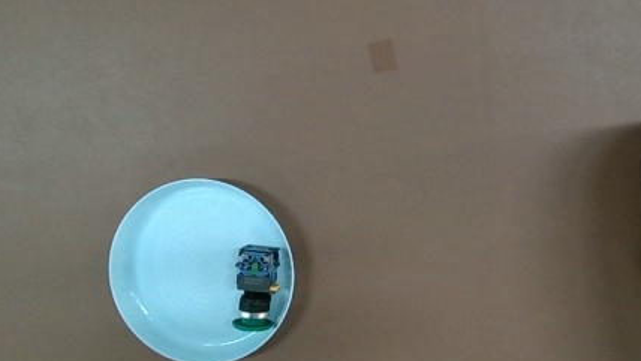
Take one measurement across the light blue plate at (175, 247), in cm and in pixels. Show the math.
True span ~ 18.4 cm
Edges: (110, 271), (294, 271)
Span in pixels = 294 - 110 = 184 px
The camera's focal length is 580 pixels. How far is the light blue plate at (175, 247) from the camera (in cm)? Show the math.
Distance = focal length * true span / span in pixels = 580 * 18.4 / 184 = 58.0 cm
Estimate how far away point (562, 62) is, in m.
0.546
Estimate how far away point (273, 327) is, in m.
0.559
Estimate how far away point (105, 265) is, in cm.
58.8
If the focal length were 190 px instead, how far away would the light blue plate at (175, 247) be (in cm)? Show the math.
Distance = focal length * true span / span in pixels = 190 * 18.4 / 184 = 19.0 cm
